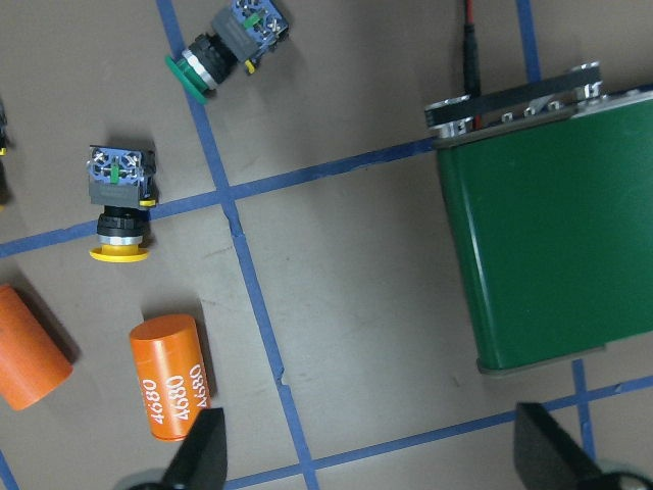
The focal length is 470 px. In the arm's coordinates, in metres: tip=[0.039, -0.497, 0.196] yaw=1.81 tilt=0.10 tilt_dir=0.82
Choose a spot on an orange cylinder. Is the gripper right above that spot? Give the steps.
Orange cylinder: pixel (170, 372)
Where the gripper would land: (332, 269)
Error right in the picture ≈ -0.117 m
Error up in the picture ≈ -0.060 m
Picture right, in the arm's axes = (cos(yaw), sin(yaw)) = (cos(1.81), sin(1.81)) = (-0.237, 0.972)
Picture up, in the arm's axes = (-sin(yaw), cos(yaw)) = (-0.972, -0.237)
Move = error right * picture right + error up * picture up = -0.117 * (-0.237, 0.972) + (-0.060) * (-0.972, -0.237) = (0.086, -0.100) m
Target = tip + move = (0.039, -0.497) + (0.086, -0.100) = (0.125, -0.597) m
Length of the move = sqrt(0.086^2 + (-0.100)^2) = 0.132 m
Lined up (within 0.02 m)? 0.132 >= 0.02, so no
